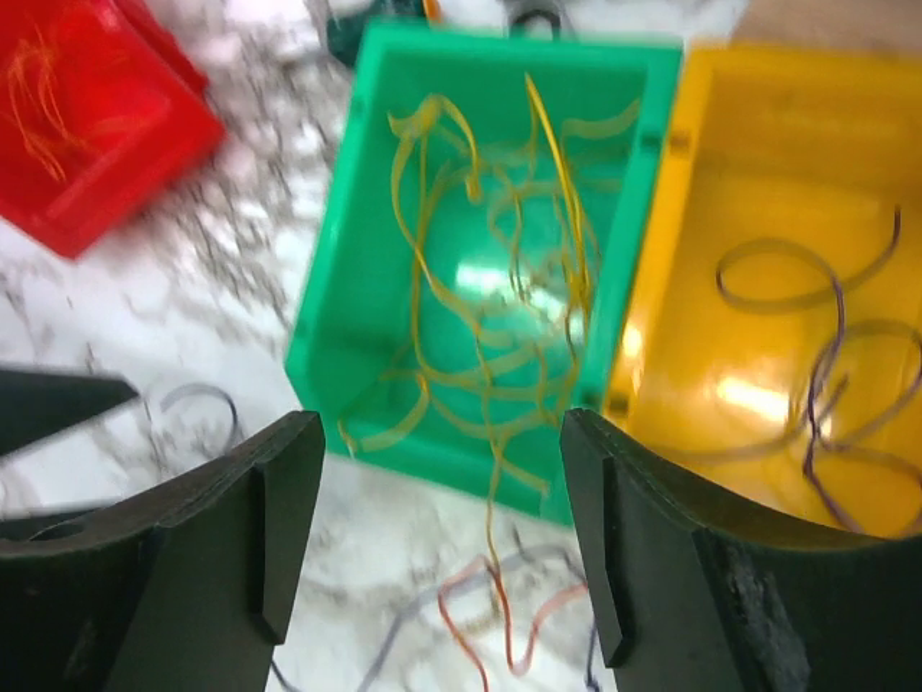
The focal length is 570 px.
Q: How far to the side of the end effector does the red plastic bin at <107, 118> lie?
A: Left by 21.3cm
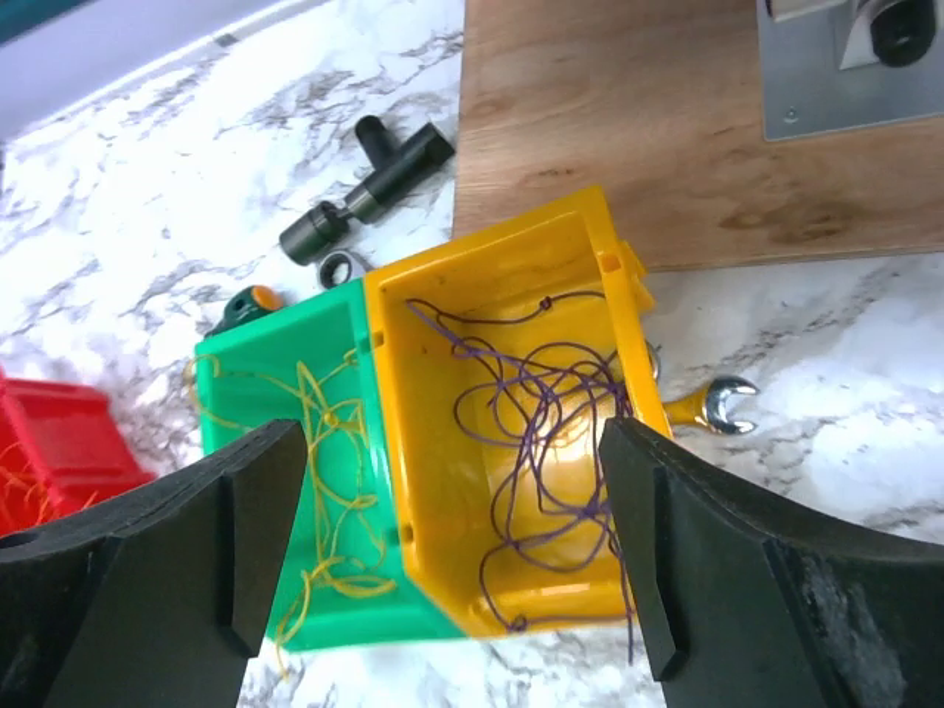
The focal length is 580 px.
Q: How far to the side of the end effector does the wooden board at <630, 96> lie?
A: Right by 9.3cm
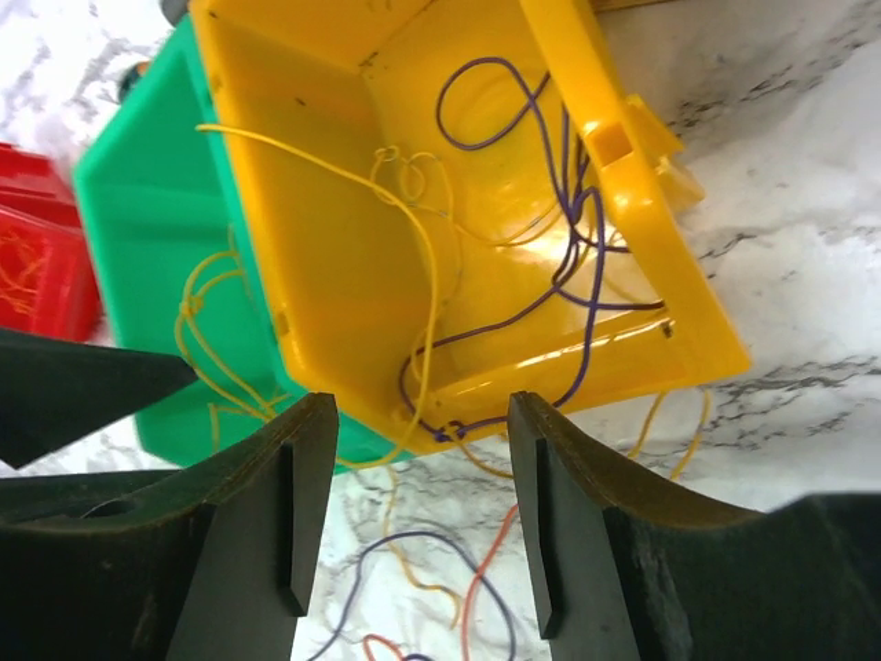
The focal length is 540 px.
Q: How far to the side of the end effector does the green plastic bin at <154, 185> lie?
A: Left by 14.2cm
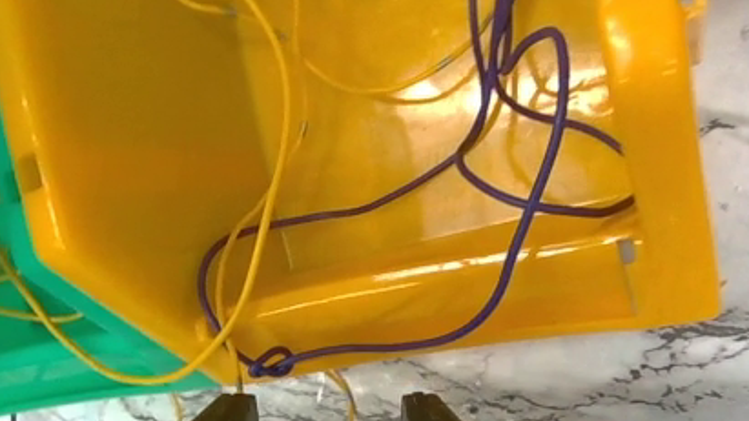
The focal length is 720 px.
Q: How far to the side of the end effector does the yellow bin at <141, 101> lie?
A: Left by 4.2cm
